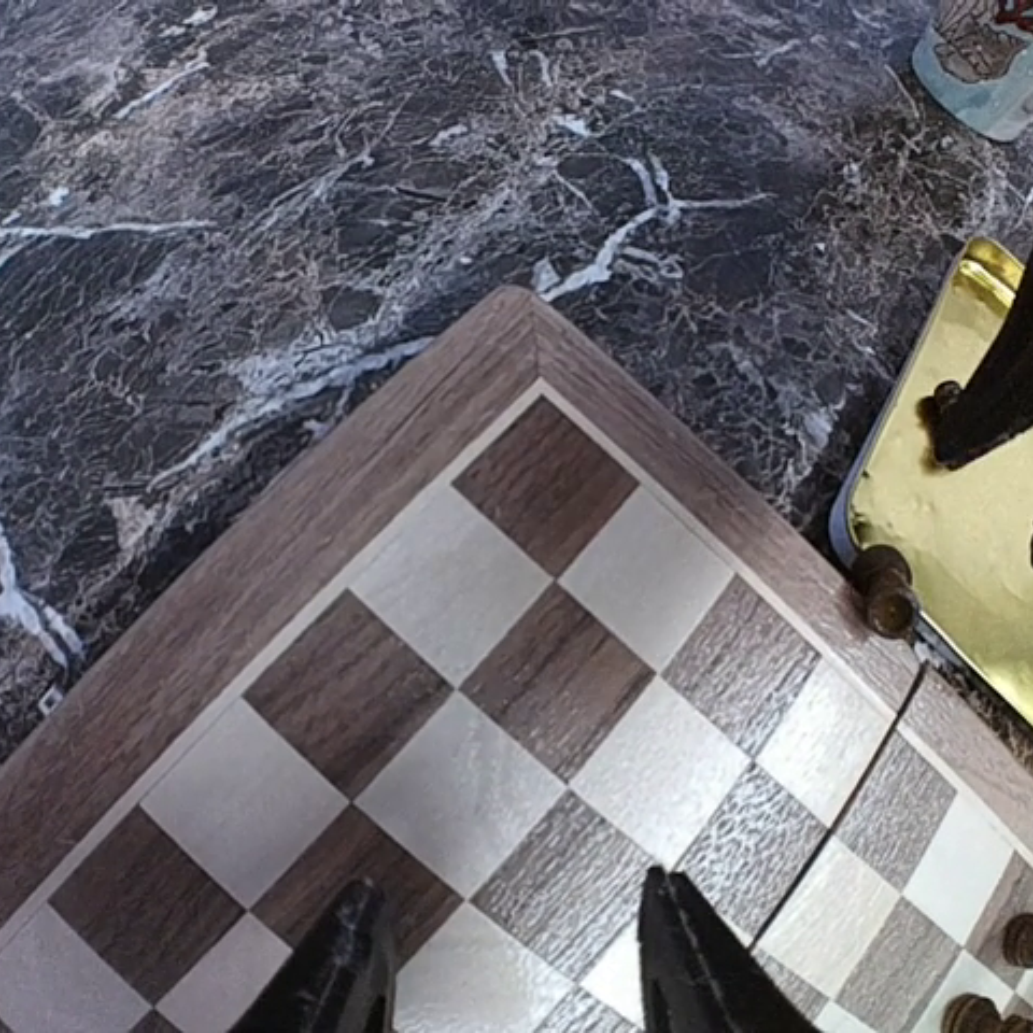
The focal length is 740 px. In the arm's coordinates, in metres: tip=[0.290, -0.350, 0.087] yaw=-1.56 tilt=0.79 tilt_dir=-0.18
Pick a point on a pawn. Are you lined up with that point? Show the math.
Pawn: at (1031, 941)
Where the gripper would land, going straight down: (477, 873)
Gap right in the image ≈ 0.145 m
Gap up in the image ≈ -0.041 m
Image right, in the arm's axes = (cos(yaw), sin(yaw)) = (cos(-1.56), sin(-1.56)) = (0.011, -1.000)
Image up, in the arm's axes = (-sin(yaw), cos(yaw)) = (1.000, 0.011)
Move = gap right × image right + gap up × image up = 0.145 × (0.011, -1.000) + (-0.041) × (1.000, 0.011) = (-0.039, -0.145) m
Target = tip + move = (0.290, -0.350) + (-0.039, -0.145) = (0.251, -0.495) m
Length of the move = √((-0.039)² + (-0.145)²) = 0.150 m
Lined up (within 0.02 m)? 0.150 ≥ 0.02, so no
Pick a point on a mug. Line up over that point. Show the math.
Mug: at (995, 59)
Where the gripper would land, going straight down: (477, 873)
Gap right in the image ≈ 0.249 m
Gap up in the image ≈ 0.311 m
Image right, in the arm's axes = (cos(yaw), sin(yaw)) = (cos(-1.56), sin(-1.56)) = (0.011, -1.000)
Image up, in the arm's axes = (-sin(yaw), cos(yaw)) = (1.000, 0.011)
Move = gap right × image right + gap up × image up = 0.249 × (0.011, -1.000) + 0.311 × (1.000, 0.011) = (0.314, -0.246) m
Target = tip + move = (0.290, -0.350) + (0.314, -0.246) = (0.604, -0.596) m
Length of the move = √(0.314² + (-0.246)²) = 0.399 m
Lined up before moving (within 0.02 m)? 0.399 ≥ 0.02, so no
